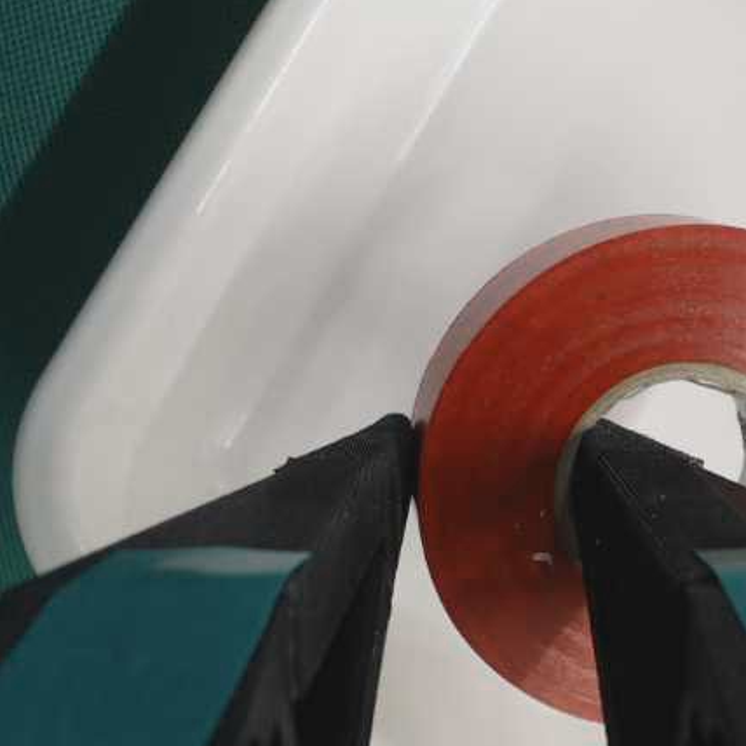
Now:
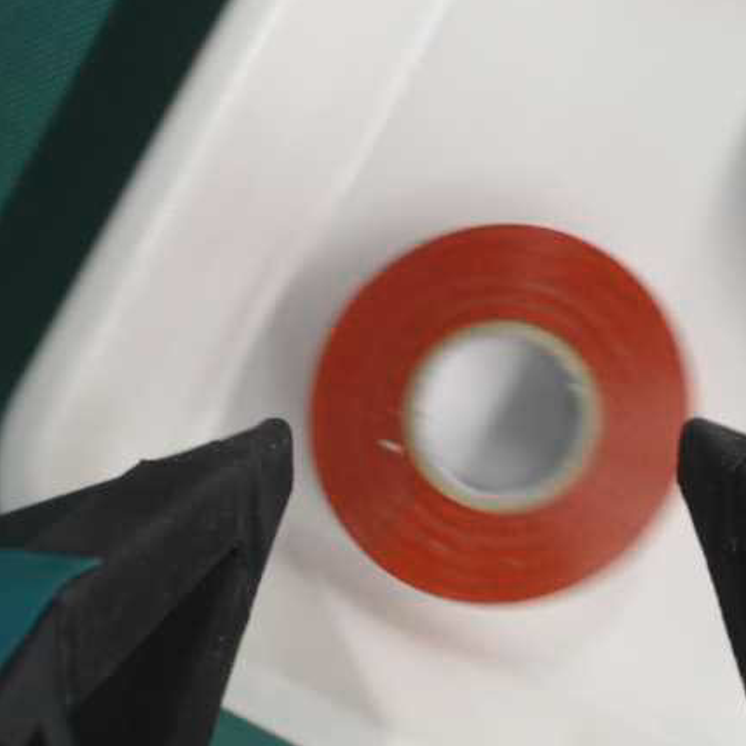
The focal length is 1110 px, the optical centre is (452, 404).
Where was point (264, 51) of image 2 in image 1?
[326, 35]
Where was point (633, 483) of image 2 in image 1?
hidden
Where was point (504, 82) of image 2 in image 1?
[568, 82]
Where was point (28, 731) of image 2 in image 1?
on the gripper
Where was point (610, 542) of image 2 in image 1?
hidden
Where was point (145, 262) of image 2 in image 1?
[187, 256]
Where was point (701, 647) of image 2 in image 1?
hidden
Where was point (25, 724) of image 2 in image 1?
on the gripper
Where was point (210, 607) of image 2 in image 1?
on the gripper
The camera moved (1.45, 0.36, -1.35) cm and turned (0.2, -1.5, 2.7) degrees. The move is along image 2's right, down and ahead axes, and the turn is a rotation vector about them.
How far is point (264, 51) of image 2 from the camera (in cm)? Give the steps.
Match in image 1: (326, 35)
Lens distortion: small
Corrected for the turn = (326, 35) rotated by (-0.2, 1.5, -2.7) degrees = (338, 46)
Shift in x = 338 - 264 = 74 px
Pixels from centre = 338 - 452 = -114 px
Depth = (focal length * move right - pixels from centre * move ahead) / shift = (1110 * 1.45 - (-114) * (-1.35)) / 74 = (1609.5 - 153.9) / 74 = 1455.6 / 74 = 19.7 cm
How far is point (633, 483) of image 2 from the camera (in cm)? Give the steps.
Match in image 1: hidden, so can't triangulate
Depth ≈ 21.0 cm
